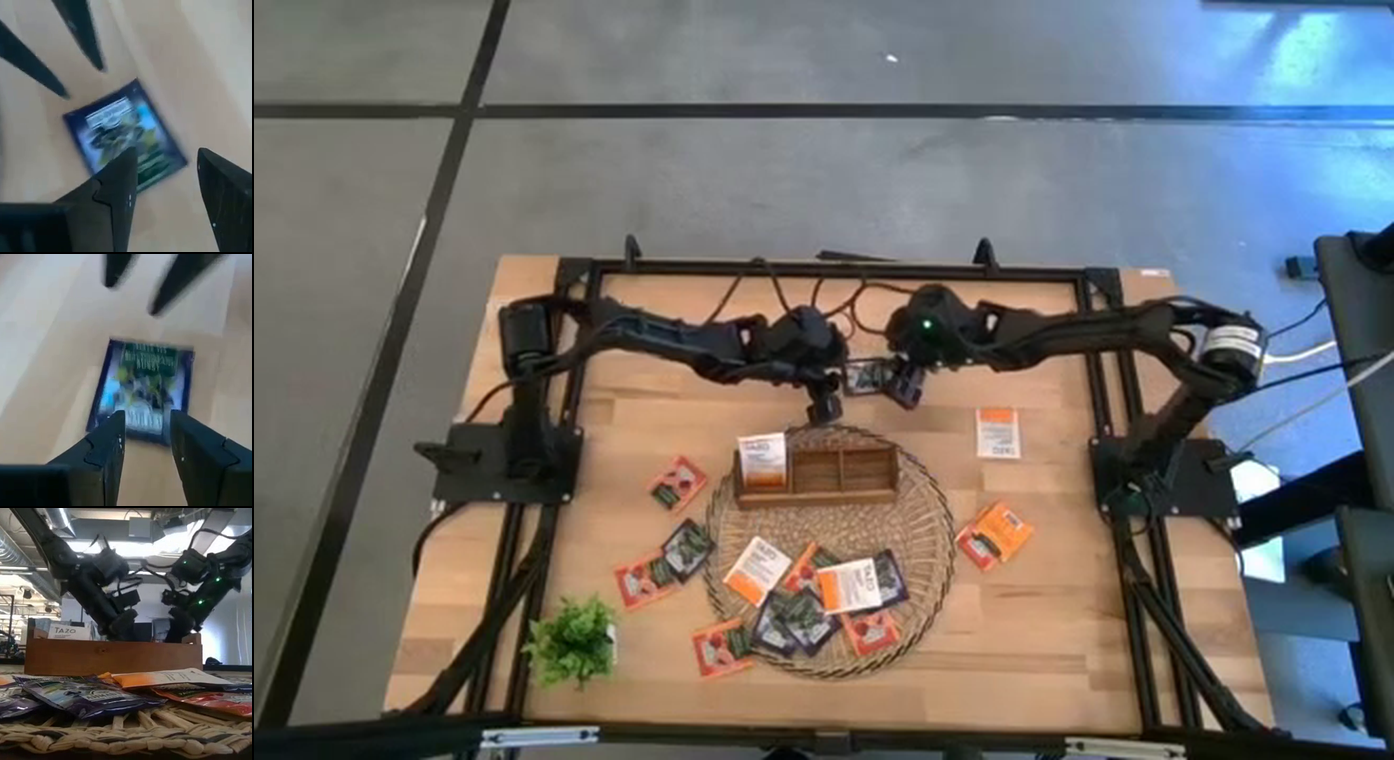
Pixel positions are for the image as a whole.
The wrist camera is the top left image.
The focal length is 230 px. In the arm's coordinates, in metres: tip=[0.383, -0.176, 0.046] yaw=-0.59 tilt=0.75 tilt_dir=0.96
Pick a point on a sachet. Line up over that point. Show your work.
Sachet: pixel (119, 133)
Going straight down, the gripper lands at: (161, 181)
Error right in the picture ≈ -0.029 m
Error up in the picture ≈ 0.035 m
Picture right, in the arm's axes = (cos(yaw), sin(yaw)) = (cos(-0.59), sin(-0.59)) = (0.831, -0.556)
Picture up, in the arm's axes = (-sin(yaw), cos(yaw)) = (0.556, 0.831)
Move = error right × picture right + error up × picture up = -0.029 × (0.831, -0.556) + 0.035 × (0.556, 0.831) = (-0.005, 0.045) m
New position = tip + move = (0.383, -0.176) + (-0.005, 0.045) = (0.378, -0.131) m
Length of the move = √((-0.005)² + 0.045²) = 0.045 m
Already lined up (within 0.02 m)? 0.045 ≥ 0.02, so no
